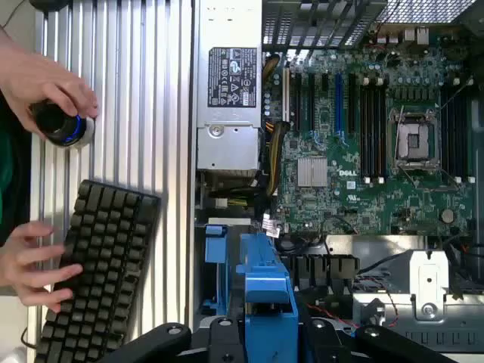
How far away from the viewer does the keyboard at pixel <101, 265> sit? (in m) 0.433
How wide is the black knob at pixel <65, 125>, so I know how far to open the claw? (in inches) 1.9
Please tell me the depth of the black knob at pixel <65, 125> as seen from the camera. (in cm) 43.1
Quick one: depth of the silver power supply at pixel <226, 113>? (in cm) 30.6
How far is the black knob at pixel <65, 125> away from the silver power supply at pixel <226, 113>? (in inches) 10.7
